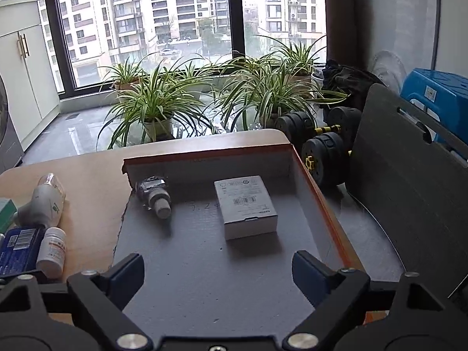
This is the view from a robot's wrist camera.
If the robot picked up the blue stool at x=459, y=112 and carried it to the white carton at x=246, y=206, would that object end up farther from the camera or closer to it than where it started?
closer
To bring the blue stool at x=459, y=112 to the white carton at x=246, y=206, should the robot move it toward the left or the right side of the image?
left
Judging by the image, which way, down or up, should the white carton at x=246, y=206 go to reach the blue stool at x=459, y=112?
up
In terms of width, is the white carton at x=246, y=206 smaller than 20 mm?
no
